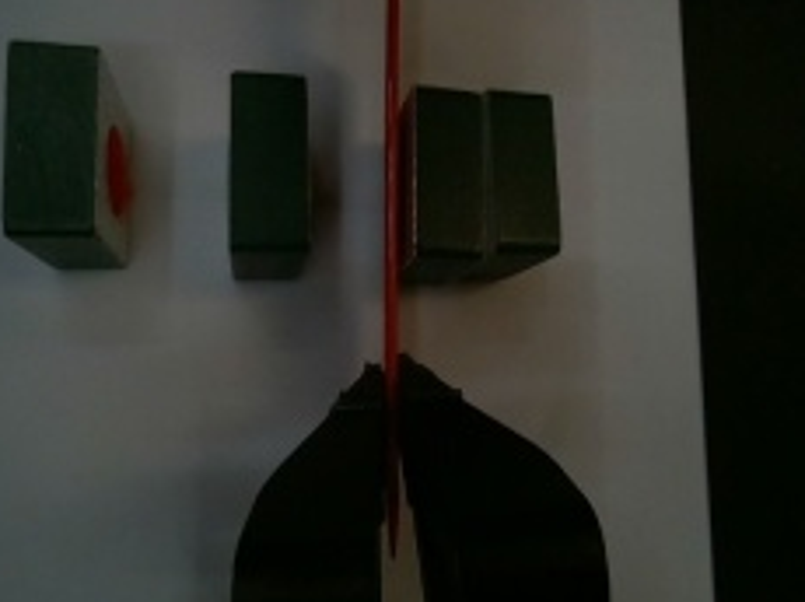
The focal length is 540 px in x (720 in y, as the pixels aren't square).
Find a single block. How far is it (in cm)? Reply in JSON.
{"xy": [274, 173], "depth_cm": 11.7}
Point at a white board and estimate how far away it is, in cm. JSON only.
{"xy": [176, 411], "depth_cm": 14.1}
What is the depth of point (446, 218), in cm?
12.4
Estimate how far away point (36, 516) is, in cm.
13.3
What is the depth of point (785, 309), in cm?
17.3
